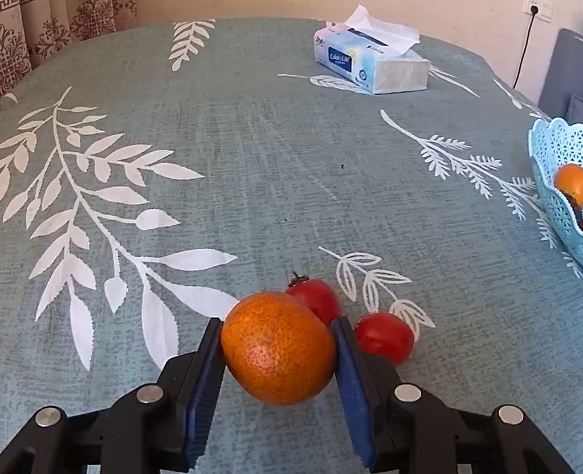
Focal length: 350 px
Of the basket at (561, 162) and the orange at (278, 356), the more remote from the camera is the basket.
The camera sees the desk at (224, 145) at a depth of 270 millimetres.
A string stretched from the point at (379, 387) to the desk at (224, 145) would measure 231 millimetres.
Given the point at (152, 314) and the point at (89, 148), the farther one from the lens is the point at (89, 148).
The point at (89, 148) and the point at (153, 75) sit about 157 millimetres from each other.
